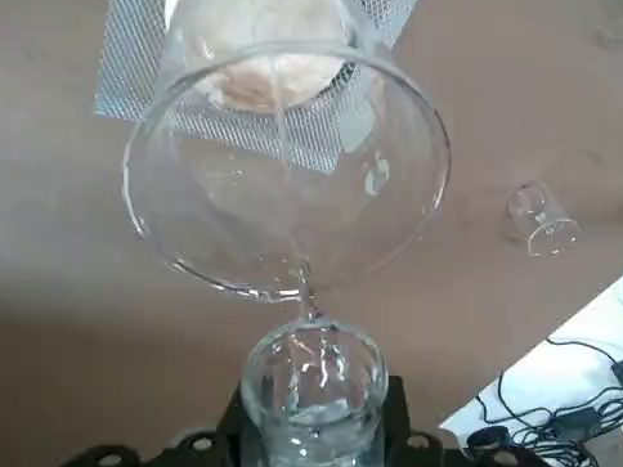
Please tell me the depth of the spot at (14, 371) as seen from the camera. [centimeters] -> 59.9 cm
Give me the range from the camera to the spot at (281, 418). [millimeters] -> 126 mm
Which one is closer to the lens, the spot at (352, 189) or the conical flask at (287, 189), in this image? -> The spot at (352, 189)
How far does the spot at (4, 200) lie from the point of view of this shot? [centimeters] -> 43.5 cm
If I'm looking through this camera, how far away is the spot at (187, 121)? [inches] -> 9.9 in
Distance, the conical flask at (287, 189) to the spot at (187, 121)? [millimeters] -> 60 mm
